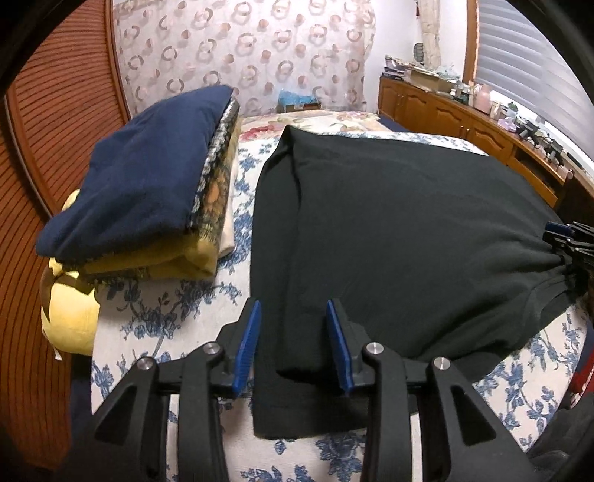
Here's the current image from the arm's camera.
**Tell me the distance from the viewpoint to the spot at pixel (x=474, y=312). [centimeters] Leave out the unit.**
12.1

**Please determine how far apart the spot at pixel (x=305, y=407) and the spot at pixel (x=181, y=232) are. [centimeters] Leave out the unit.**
12.2

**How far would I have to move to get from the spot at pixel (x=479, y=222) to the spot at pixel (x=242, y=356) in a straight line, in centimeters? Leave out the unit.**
27.1

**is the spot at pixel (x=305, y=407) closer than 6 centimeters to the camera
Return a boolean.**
False

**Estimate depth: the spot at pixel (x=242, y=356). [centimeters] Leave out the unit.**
7.6

